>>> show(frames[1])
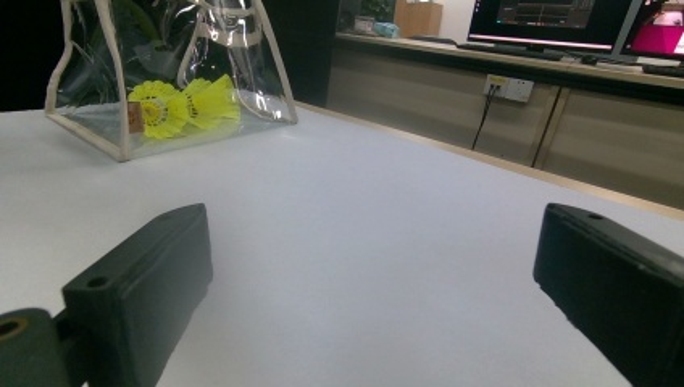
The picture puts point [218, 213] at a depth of 28.1 centimeters.
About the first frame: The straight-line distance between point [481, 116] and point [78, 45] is 135.6 centimeters.
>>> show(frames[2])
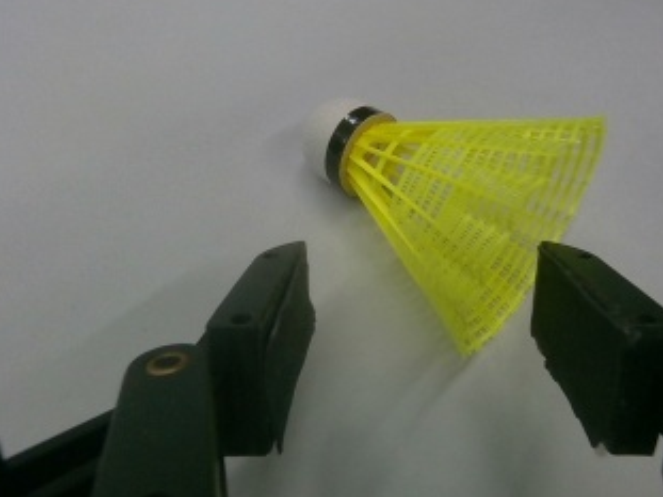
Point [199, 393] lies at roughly 6.2 centimeters from the camera.
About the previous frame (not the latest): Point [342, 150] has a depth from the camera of 43.9 centimeters.
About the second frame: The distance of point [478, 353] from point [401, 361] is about 2.3 centimeters.
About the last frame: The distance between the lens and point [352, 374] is 12.0 centimeters.
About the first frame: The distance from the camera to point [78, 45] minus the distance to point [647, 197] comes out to -82.7 centimeters.
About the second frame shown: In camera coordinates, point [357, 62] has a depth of 18.8 centimeters.
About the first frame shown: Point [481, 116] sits 141.5 centimeters from the camera.
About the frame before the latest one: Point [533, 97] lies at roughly 128.4 centimeters from the camera.
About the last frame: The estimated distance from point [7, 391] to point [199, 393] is 7.2 centimeters.
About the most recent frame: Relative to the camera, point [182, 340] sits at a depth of 11.9 centimeters.
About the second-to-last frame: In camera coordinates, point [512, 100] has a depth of 133.1 centimeters.
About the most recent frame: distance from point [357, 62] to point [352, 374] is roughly 12.8 centimeters
